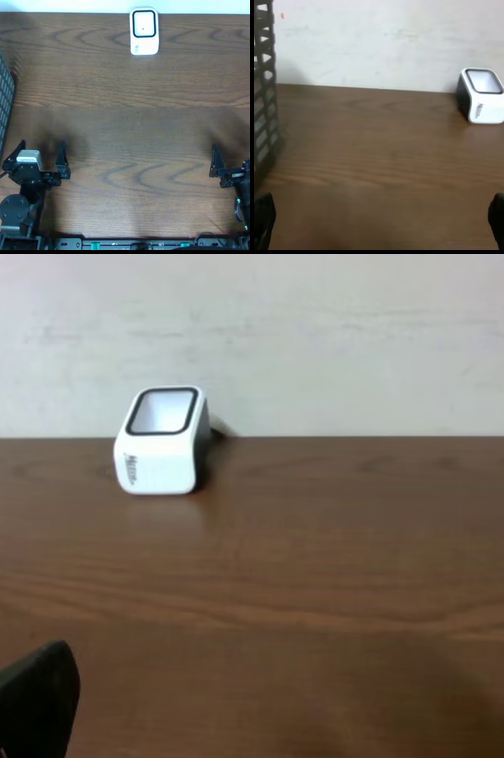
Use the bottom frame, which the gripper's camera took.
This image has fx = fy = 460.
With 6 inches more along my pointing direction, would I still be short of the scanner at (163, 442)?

yes

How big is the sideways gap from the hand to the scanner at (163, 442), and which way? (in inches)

left by 5.4 inches

